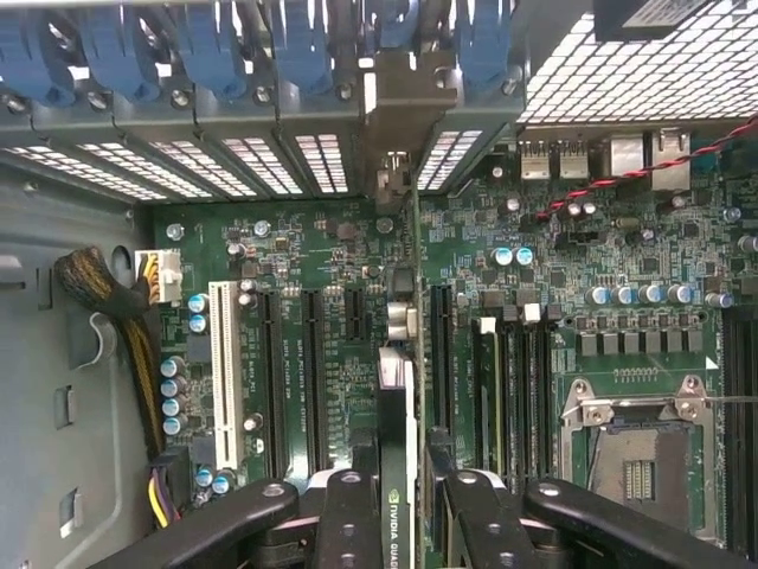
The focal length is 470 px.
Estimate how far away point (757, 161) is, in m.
0.214
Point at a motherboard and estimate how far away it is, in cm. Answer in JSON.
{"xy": [572, 326], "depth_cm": 22.4}
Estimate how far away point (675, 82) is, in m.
0.152
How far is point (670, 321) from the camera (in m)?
0.225
